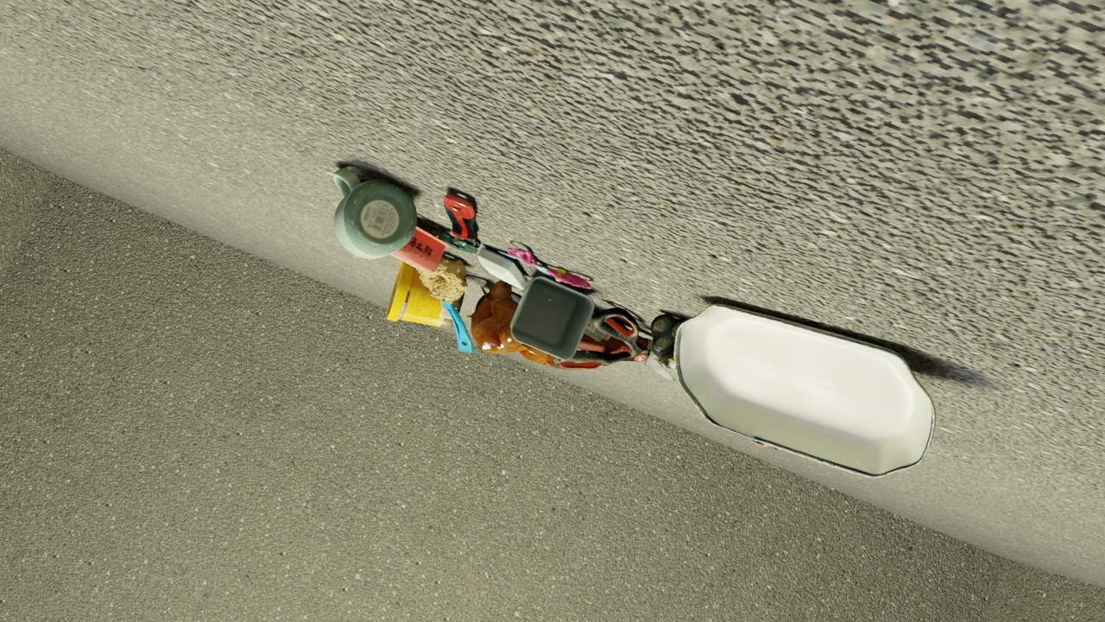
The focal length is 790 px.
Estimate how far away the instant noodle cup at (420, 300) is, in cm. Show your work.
Edges: (386, 316), (449, 316)
Physical size across the line of sight ≈ 11.0 cm
Size in the image = 449 − 386 = 63 px
Depth = focal length × physical size ÷ size in the image = 790 × 11.0 ÷ 63 = 137.9 cm
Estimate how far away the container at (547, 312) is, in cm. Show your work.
Edges: (518, 302), (583, 331)
Physical size across the line of sight ≈ 9.7 cm
Size in the image = √((583 − 518)² + (331 − 302)²) = 71 px
Depth = focal length × physical size ÷ size in the image = 790 × 9.7 ÷ 71 = 107.9 cm
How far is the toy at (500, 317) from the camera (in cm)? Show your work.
Edges: (496, 282), (549, 365)
Physical size across the line of sight ≈ 15.7 cm
Size in the image = √((549 − 496)² + (365 − 282)²) = 98 px
Depth = focal length × physical size ÷ size in the image = 790 × 15.7 ÷ 98 = 126.6 cm
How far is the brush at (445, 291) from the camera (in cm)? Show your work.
Edges: (421, 269), (468, 353)
Physical size across the line of sight ≈ 15.7 cm
Size in the image = √((468 − 421)² + (353 − 269)²) = 96 px
Depth = focal length × physical size ÷ size in the image = 790 × 15.7 ÷ 96 = 129.2 cm
